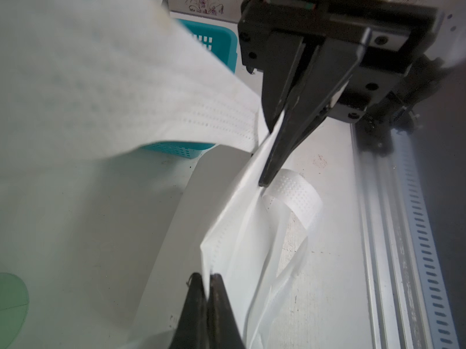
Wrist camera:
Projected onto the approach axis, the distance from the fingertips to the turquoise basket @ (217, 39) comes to 40.6 cm.
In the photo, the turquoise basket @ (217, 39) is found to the right of the gripper.
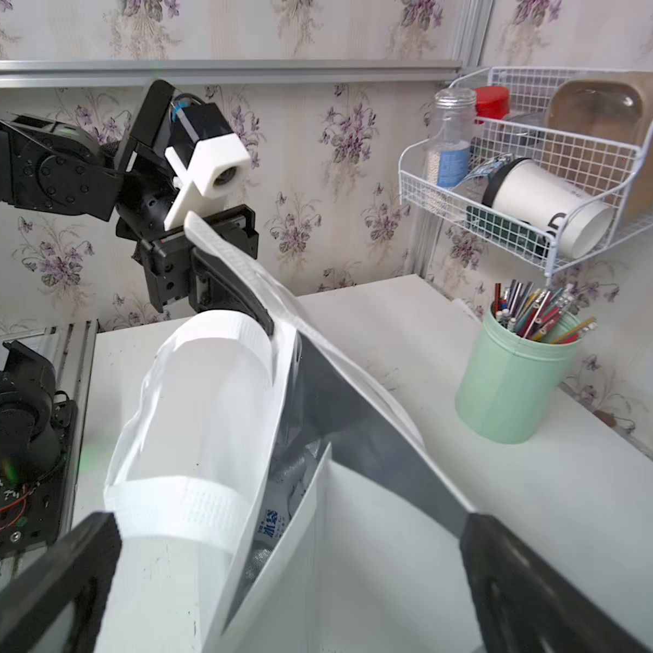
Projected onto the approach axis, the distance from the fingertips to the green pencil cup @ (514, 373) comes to 30.9 cm.
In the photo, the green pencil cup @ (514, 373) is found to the right of the gripper.
